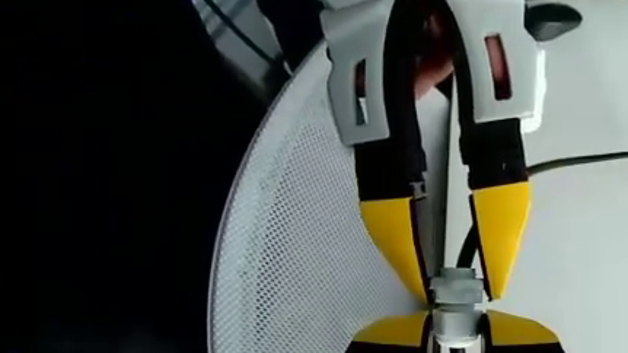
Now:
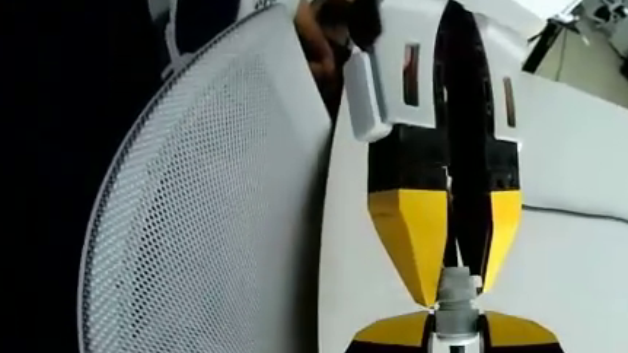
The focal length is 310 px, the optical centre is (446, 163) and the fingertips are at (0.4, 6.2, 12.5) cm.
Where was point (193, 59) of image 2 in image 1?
[281, 96]
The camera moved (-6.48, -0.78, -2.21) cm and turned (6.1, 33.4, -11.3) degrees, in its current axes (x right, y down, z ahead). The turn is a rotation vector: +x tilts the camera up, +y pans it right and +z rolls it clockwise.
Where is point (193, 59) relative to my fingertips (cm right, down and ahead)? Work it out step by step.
Same point in image 1: (281, 96)
Lens distortion: too large to triangulate
Estimated depth: about 15.5 cm
Right of the camera: about -18.0 cm
Down from the camera: about -7.4 cm
From the fingertips = (right, down, depth) - fingertips = (-18.0, -7.4, 15.5) - (0.4, 6.2, 12.5) = (-18.4, -13.6, 3.0) cm
Would the fingertips close on that exact spot? no
